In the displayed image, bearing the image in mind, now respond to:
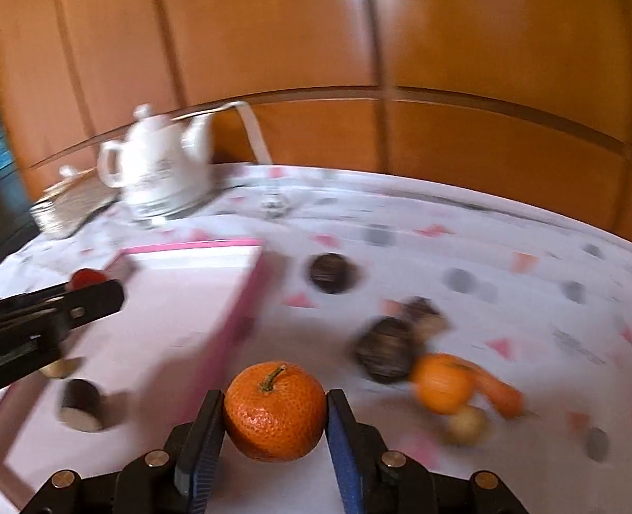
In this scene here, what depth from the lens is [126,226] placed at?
49.0 centimetres

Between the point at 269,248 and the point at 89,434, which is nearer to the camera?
the point at 89,434

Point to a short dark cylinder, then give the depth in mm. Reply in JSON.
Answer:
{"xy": [80, 404], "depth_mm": 156}

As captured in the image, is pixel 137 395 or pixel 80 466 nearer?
pixel 80 466

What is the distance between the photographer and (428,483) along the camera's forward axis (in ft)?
0.20

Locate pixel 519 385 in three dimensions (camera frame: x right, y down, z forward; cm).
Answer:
(16.0, 8.8, 19.6)

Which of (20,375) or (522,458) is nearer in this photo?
(20,375)

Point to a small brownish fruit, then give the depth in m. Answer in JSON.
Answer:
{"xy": [466, 425], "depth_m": 0.158}

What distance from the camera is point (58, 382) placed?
0.669 feet

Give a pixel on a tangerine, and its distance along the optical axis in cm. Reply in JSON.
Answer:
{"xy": [275, 409], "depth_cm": 9.3}

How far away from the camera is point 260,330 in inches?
9.95

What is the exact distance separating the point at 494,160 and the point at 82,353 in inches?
21.83

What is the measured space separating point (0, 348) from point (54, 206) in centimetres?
62.7

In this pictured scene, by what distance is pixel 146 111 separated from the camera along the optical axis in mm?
433

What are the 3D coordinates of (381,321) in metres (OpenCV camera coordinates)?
(0.047, 0.044, 0.221)

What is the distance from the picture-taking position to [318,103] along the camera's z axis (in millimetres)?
462

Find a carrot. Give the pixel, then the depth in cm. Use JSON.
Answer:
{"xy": [497, 393], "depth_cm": 17.3}

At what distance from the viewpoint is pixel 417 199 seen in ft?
1.41

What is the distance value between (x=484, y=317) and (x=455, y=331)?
3.8cm

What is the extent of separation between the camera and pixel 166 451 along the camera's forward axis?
70mm

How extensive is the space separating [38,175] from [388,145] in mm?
1374
